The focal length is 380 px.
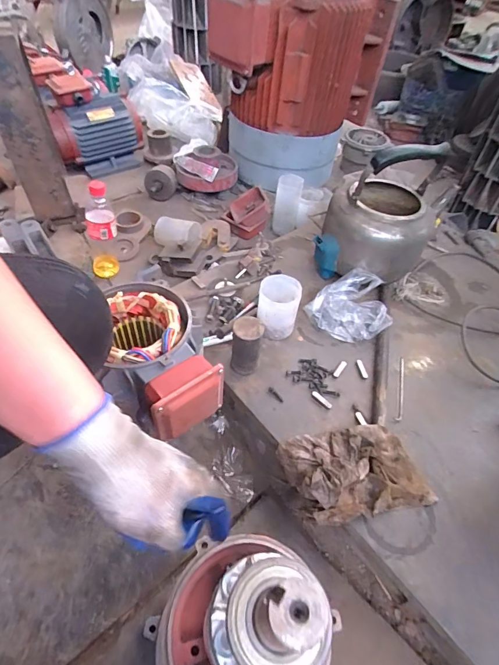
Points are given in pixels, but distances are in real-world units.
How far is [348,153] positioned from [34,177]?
979mm

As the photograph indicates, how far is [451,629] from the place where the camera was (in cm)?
46.3

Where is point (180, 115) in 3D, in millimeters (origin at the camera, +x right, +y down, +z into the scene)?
(-249, -784, 1377)

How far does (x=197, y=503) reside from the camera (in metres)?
0.328

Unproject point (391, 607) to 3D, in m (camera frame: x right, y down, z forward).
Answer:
(0.205, 0.397, 0.551)

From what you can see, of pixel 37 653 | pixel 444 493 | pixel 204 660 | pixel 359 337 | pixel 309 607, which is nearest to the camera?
pixel 309 607

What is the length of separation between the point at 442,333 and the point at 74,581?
2.508 ft

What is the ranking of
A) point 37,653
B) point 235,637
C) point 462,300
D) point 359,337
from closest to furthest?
point 235,637 < point 37,653 < point 359,337 < point 462,300

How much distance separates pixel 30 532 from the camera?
565mm

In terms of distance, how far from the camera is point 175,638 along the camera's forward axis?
0.394 meters

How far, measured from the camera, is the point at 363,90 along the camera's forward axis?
1118mm

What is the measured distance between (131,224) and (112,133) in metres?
0.367

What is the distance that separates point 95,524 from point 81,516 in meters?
0.027

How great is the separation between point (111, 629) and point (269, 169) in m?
1.107

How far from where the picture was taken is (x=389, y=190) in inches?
33.80

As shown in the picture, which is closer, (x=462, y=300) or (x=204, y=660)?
(x=204, y=660)

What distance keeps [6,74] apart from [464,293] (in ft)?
3.519

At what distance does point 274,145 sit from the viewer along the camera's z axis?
3.529 feet

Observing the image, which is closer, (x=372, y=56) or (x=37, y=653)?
(x=37, y=653)

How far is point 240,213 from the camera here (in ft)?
3.650

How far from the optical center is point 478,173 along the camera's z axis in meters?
1.127

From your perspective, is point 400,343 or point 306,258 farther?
point 306,258

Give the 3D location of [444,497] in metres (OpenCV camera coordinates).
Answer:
(0.290, 0.246, 0.567)
